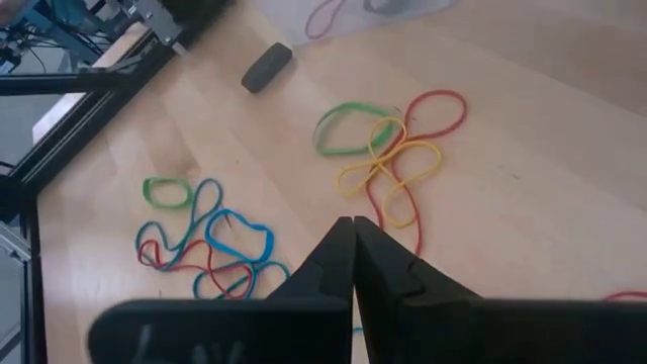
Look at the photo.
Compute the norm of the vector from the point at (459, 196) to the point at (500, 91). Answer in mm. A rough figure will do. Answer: 82
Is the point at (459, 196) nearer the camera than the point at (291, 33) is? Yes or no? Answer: yes
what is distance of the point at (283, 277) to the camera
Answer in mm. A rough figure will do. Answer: 238
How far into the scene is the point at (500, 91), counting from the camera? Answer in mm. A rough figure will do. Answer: 225
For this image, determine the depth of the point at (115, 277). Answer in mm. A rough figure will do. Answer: 317
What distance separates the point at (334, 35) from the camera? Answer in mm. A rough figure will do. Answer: 323
